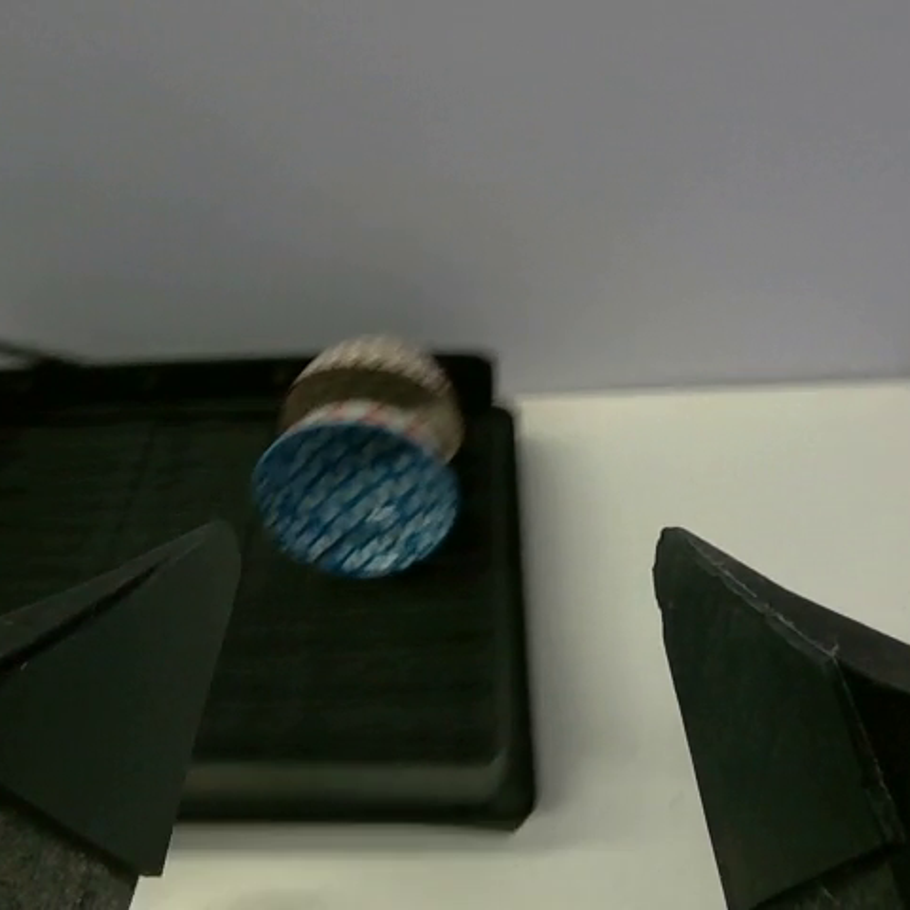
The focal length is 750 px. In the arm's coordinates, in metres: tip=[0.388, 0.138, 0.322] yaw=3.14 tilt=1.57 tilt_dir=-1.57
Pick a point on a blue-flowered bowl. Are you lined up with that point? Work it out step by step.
Blue-flowered bowl: pixel (353, 497)
Spot straight below the gripper: (515, 871)
Gap right in the picture ≈ -0.087 m
Gap up in the picture ≈ 0.184 m
Picture right, in the arm's axes = (cos(yaw), sin(yaw)) = (cos(3.14), sin(3.14)) = (-1.000, 0.002)
Picture up, in the arm's axes = (-sin(yaw), cos(yaw)) = (-0.002, -1.000)
Move = gap right × picture right + gap up × picture up = -0.087 × (-1.000, 0.002) + 0.184 × (-0.002, -1.000) = (0.087, -0.184) m
Goal = tip + move = (0.388, 0.138) + (0.087, -0.184) = (0.475, -0.046) m
Length of the move = √(0.087² + (-0.184)²) = 0.204 m
Lined up (within 0.02 m)? 0.204 ≥ 0.02, so no
